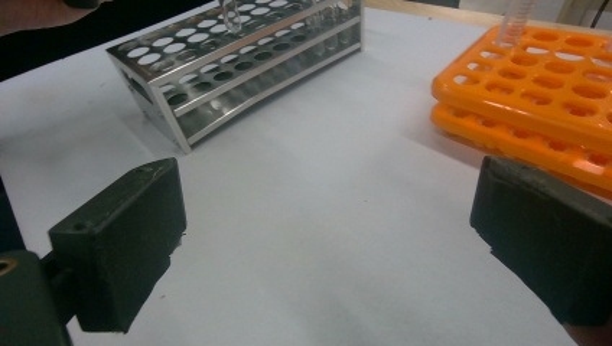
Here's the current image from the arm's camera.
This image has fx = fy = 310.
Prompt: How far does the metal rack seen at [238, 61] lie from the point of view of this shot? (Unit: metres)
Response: 0.299m

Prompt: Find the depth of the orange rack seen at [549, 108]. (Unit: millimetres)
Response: 189mm

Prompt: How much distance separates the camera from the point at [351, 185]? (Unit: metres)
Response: 0.231m

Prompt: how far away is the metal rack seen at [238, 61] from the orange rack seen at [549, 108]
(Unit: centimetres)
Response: 24.8cm

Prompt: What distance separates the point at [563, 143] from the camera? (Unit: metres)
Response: 0.199m

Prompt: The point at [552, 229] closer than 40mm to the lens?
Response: no

